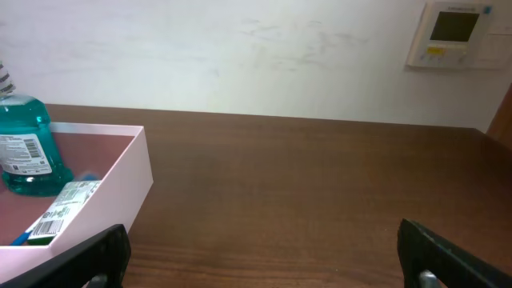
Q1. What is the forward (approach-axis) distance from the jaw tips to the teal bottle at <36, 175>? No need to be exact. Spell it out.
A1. Twenty-one centimetres.

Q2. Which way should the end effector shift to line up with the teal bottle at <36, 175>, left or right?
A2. Left.

